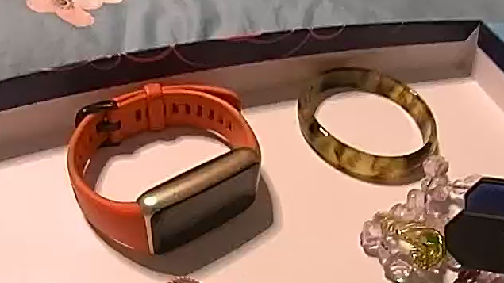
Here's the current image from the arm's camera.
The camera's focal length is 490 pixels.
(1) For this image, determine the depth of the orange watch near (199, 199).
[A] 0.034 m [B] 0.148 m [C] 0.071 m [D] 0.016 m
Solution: B
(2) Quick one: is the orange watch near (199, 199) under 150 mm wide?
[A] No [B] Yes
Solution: B
